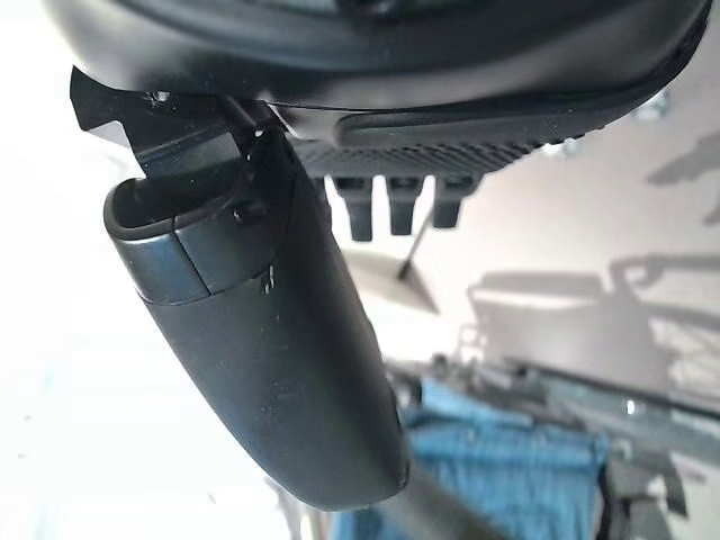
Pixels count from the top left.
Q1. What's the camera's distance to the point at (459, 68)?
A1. Roughly 2.1 in.

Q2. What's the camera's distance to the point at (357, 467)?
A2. Roughly 3.4 in.

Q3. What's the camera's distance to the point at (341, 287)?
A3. Roughly 3.1 in.

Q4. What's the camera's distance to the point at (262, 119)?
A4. Roughly 2.5 in.

